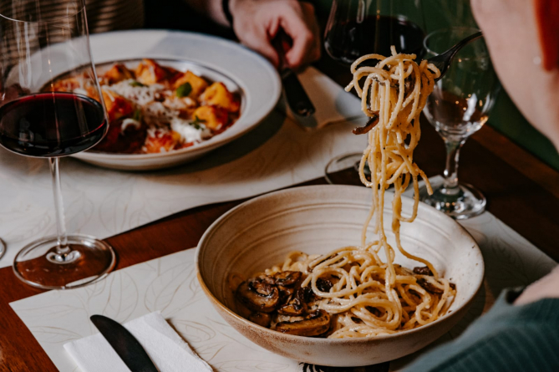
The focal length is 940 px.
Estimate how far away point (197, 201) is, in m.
0.887
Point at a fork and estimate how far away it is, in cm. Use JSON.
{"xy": [439, 64], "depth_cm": 74.6}
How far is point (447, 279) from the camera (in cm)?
74.9
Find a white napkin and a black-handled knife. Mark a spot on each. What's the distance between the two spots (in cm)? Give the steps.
White napkin: pixel (325, 102), depth ≈ 106.7 cm
Black-handled knife: pixel (292, 79), depth ≈ 106.2 cm
Offset in the image plane ≈ 4.5 cm
Depth offset = 106.7 - 106.2 = 0.5 cm
Distance = sqrt(offset in the image plane^2 + depth offset^2) = sqrt(4.5^2 + 0.5^2) = 4.5 cm
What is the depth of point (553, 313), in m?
0.521
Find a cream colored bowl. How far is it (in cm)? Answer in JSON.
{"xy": [326, 233], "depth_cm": 81.1}
